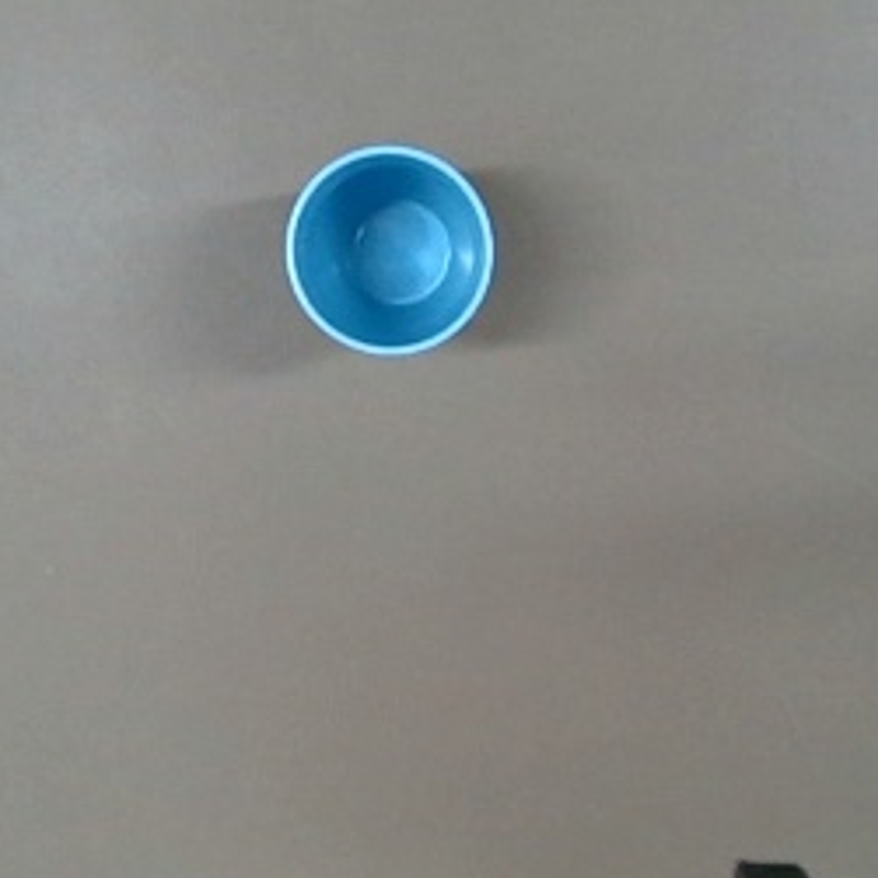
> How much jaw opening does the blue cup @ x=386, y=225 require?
3.3 inches
